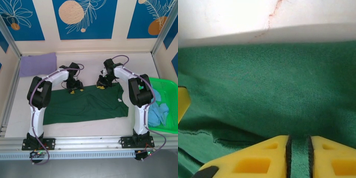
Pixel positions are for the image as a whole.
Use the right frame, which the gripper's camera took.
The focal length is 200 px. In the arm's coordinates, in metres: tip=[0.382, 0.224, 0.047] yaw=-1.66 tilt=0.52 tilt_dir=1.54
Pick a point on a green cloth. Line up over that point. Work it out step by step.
Green cloth: pixel (339, 89)
Spot straight below the gripper: (319, 117)
Error right in the image: about 0.009 m
Error up in the image: about 0.022 m
Image right, in the arm's axes = (cos(yaw), sin(yaw)) = (cos(-1.66), sin(-1.66)) = (-0.089, -0.996)
Image up, in the arm's axes = (-sin(yaw), cos(yaw)) = (0.996, -0.089)
Move = error right * image right + error up * image up = 0.009 * (-0.089, -0.996) + 0.022 * (0.996, -0.089) = (0.021, -0.011) m
Goal = tip + move = (0.382, 0.224) + (0.021, -0.011) = (0.403, 0.213) m
Length of the move = sqrt(0.021^2 + (-0.011)^2) = 0.024 m
Lined up already (within 0.02 m)? 0.024 >= 0.02, so no
